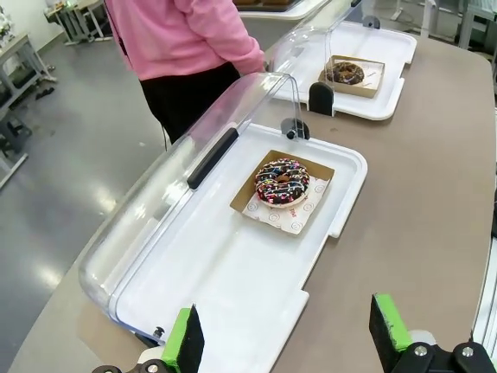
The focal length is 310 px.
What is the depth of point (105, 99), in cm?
260.9
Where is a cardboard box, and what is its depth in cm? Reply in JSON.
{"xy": [364, 90], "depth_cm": 65.3}
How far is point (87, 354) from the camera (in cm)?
127.9
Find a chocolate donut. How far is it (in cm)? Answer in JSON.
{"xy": [283, 179], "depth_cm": 52.1}
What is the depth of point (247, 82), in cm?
44.7
